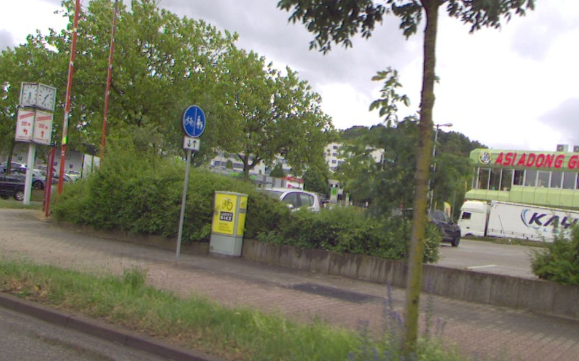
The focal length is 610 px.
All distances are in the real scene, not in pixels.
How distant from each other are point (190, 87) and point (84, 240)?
1843 cm

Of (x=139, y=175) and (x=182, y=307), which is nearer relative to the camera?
(x=182, y=307)

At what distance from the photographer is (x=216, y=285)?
32.8 feet

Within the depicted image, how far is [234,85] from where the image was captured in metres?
36.2

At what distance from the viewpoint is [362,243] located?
12582 mm

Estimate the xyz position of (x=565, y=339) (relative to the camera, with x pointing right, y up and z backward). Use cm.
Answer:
(390, -216, -822)

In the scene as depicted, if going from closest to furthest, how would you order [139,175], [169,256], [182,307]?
[182,307]
[169,256]
[139,175]

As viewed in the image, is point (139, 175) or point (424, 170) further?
point (139, 175)

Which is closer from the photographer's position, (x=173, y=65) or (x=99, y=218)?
(x=99, y=218)

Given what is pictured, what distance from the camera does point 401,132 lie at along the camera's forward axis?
5985 mm

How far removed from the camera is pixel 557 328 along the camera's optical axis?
29.6 ft

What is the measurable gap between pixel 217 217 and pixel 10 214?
960 cm

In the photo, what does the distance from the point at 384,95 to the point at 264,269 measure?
22.9ft

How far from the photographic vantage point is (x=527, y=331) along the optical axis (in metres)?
8.68

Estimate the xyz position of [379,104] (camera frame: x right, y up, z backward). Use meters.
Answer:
(0.92, 0.74, -6.17)

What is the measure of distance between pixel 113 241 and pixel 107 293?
7.77 metres

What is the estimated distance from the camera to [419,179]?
5638mm

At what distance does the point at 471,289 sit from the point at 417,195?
5.95 m

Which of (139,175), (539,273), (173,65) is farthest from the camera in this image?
(173,65)

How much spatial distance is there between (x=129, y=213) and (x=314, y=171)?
27260 mm

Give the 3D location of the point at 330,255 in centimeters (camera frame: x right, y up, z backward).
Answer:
(88, -155, -1281)

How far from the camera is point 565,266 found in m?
10.1

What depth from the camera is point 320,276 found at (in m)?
12.3
